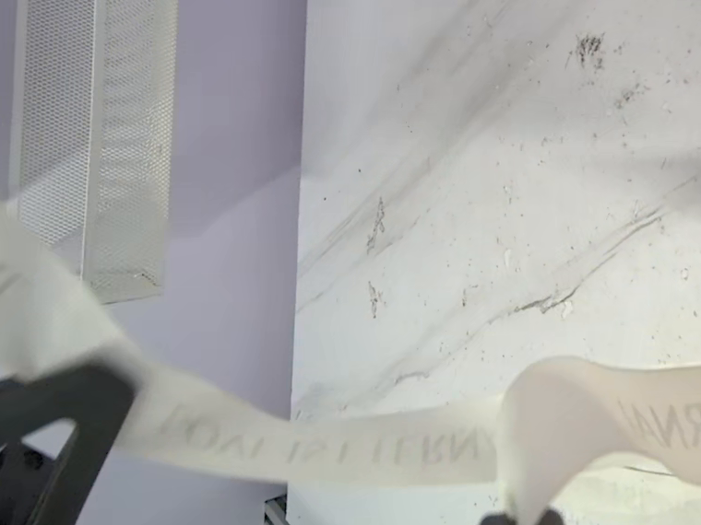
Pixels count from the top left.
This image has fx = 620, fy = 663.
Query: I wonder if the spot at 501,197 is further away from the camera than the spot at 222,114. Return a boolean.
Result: False
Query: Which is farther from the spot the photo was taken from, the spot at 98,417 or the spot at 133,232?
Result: the spot at 133,232
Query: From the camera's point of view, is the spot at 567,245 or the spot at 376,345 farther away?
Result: The spot at 376,345 is further.
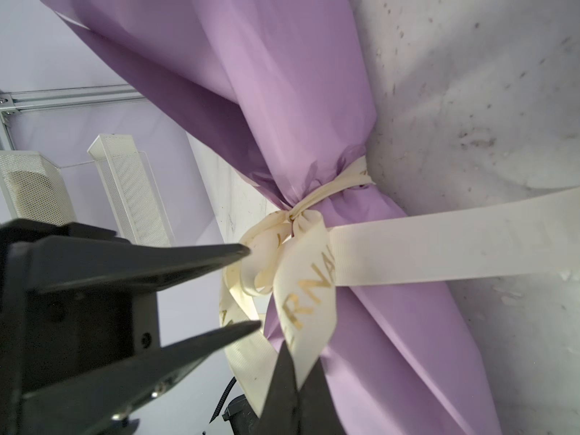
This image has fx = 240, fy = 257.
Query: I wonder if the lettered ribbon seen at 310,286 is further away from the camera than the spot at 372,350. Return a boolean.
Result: False
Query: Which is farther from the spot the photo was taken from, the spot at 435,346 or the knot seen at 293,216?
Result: the knot seen at 293,216
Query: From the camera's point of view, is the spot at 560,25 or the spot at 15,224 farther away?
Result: The spot at 15,224 is further.
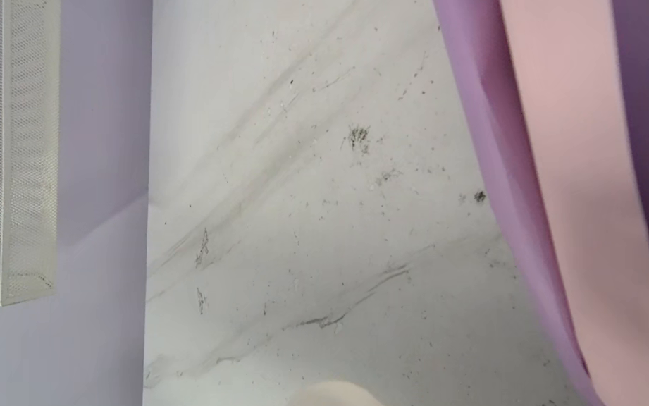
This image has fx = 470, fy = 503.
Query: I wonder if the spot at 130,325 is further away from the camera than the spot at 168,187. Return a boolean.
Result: True
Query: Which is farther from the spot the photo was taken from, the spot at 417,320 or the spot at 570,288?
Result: the spot at 417,320
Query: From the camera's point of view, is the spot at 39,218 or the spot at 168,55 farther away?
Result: The spot at 168,55 is further.
